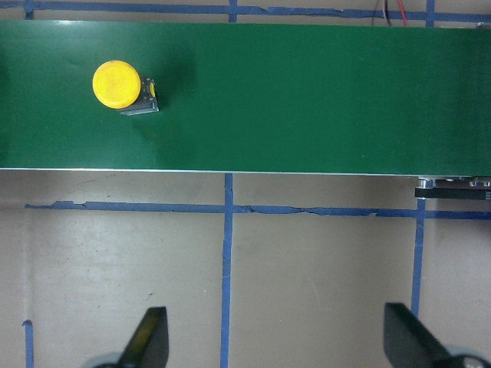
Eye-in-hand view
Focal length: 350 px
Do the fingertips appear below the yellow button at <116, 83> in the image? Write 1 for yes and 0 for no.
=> 1.
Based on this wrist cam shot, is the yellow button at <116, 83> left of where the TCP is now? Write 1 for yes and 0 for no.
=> 1
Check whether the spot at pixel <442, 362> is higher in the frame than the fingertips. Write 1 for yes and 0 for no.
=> 0.
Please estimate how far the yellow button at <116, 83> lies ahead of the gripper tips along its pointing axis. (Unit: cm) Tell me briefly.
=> That'd be 15.9 cm.
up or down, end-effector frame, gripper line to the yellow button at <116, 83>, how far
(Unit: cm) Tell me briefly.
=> Looks like 13.1 cm up.
